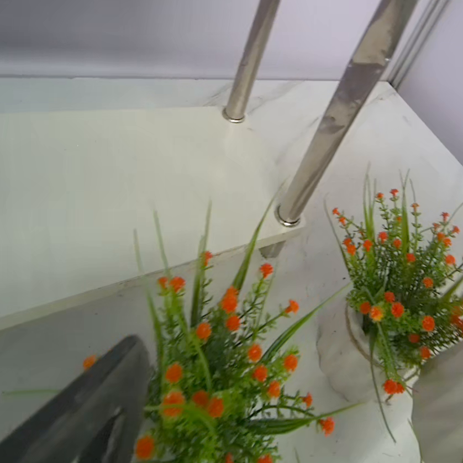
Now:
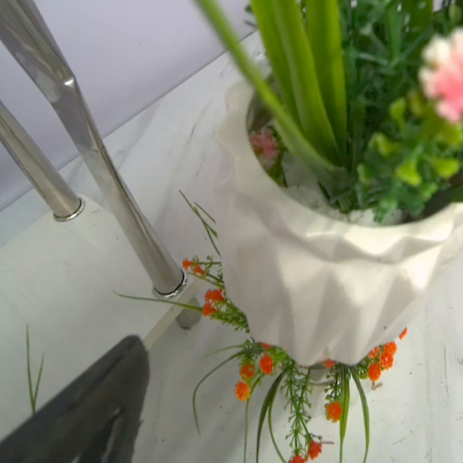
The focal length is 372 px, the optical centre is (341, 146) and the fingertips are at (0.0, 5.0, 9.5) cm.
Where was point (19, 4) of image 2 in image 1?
[406, 6]
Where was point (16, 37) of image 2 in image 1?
[387, 19]
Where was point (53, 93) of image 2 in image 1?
[364, 57]
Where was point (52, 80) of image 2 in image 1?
[378, 51]
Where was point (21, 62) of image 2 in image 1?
[368, 28]
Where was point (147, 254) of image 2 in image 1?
[296, 192]
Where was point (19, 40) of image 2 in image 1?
[387, 21]
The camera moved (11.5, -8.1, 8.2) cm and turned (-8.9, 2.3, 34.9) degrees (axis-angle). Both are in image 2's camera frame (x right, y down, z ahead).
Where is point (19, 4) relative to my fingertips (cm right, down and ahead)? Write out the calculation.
In image 1: (406, 6)
Lens distortion: small
With the camera's turn undone = (406, 6) rotated by (8.9, -2.3, -34.9) degrees = (279, -70)
Disparity in x = 279 - 19 = 260 px
Pixels from centre = 279 - 341 = -62 px
Depth = (focal length * move right - pixels from centre * move ahead) / disparity = (372 * 11.5 - (-62) * 8.2) / 260 = (4278 - (-508.4)) / 260 = 4786.4 / 260 = 18.4 cm
Right of the camera ≈ -15.9 cm
Down from the camera ≈ -6.6 cm
From the fingertips = (right, down, depth) - fingertips = (-15.9, -6.6, 18.4) - (0.0, 5.0, 9.5) = (-15.9, -11.6, 8.9) cm
If I closed now, would that point be between the fingertips? no
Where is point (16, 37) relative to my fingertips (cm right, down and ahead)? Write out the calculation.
In image 1: (387, 19)
Lens distortion: small
With the camera's turn undone = (387, 19) rotated by (8.9, -2.3, -34.9) degrees = (271, -46)
Disparity in x = 271 - 16 = 255 px
Pixels from centre = 271 - 341 = -70 px
Depth = (focal length * move right - pixels from centre * move ahead) / disparity = (372 * 11.5 - (-70) * 8.2) / 255 = (4278 - (-574)) / 255 = 4852 / 255 = 19.0 cm
Right of the camera ≈ -16.6 cm
Down from the camera ≈ -5.2 cm
From the fingertips = (right, down, depth) - fingertips = (-16.6, -5.2, 19.0) - (0.0, 5.0, 9.5) = (-16.6, -10.2, 9.5) cm
If I closed now, would that point be between the fingertips? no
